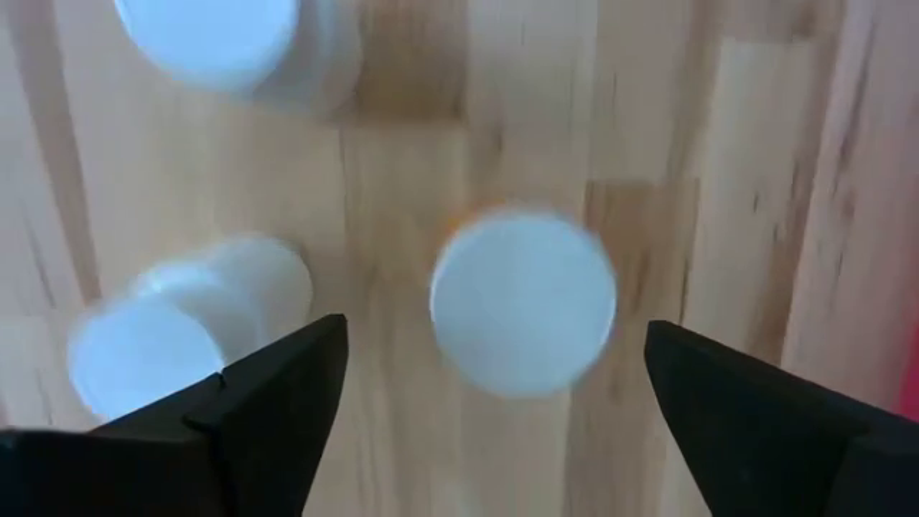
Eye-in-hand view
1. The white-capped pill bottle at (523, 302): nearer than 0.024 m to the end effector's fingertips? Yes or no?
yes
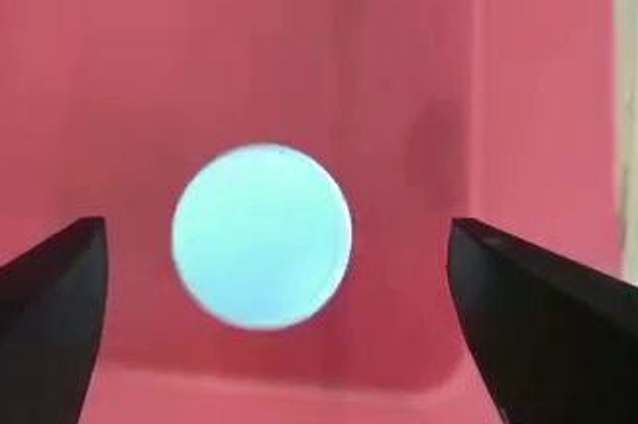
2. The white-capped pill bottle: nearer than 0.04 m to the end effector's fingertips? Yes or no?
yes
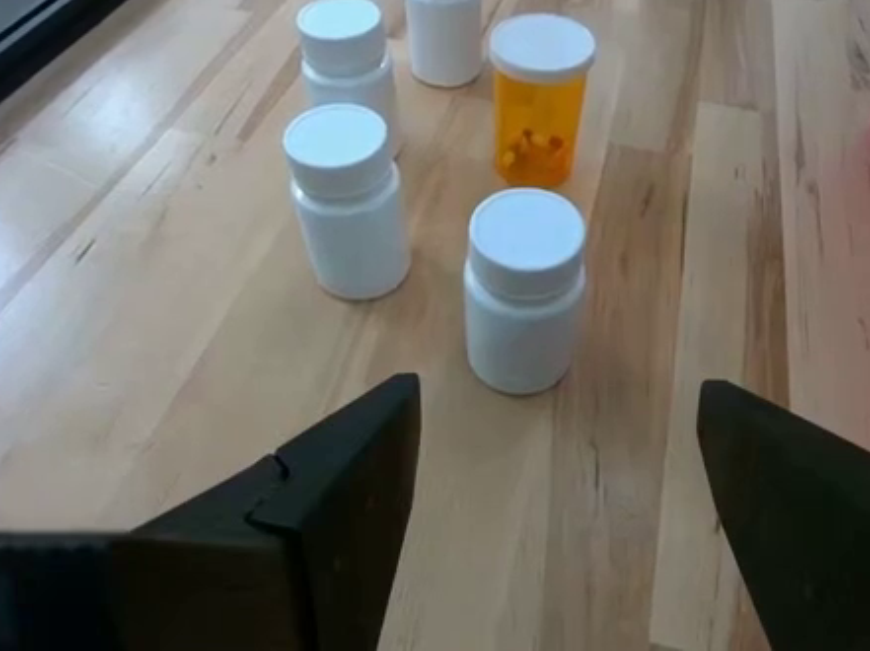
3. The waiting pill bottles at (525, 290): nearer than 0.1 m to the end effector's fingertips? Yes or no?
yes
